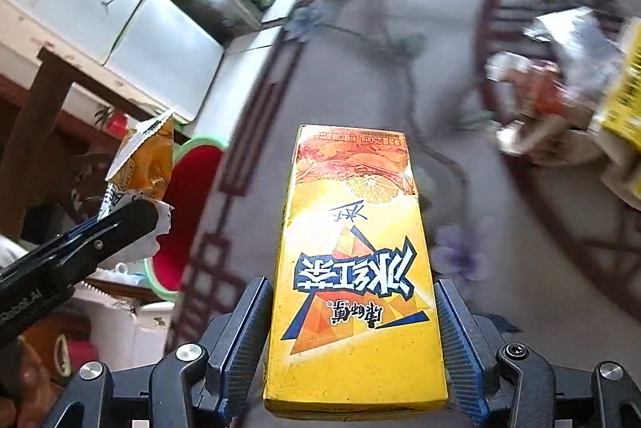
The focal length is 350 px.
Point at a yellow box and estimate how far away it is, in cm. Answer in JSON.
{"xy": [353, 347], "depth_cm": 9.6}
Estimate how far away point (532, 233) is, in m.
0.200
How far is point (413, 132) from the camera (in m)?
0.262
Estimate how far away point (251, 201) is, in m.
0.308
